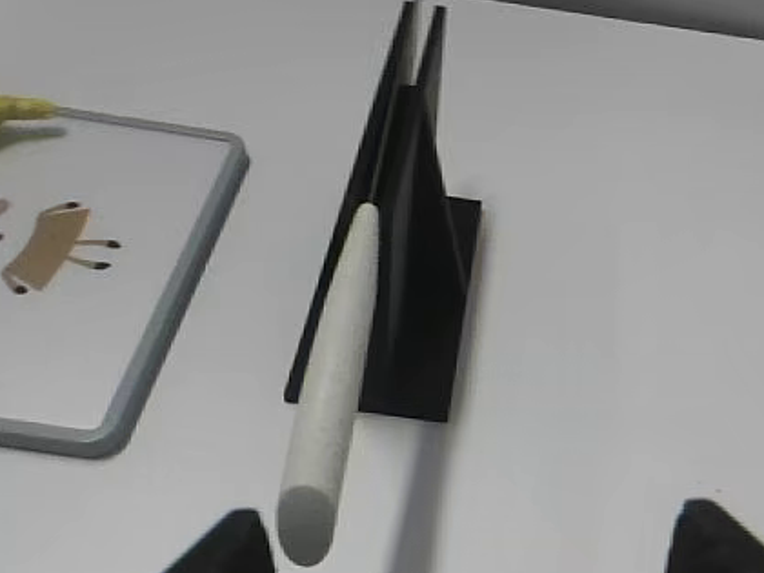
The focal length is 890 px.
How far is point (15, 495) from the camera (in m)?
0.38
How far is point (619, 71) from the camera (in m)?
0.61
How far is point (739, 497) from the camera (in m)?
0.41
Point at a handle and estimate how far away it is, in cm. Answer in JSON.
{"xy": [335, 401], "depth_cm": 28.2}
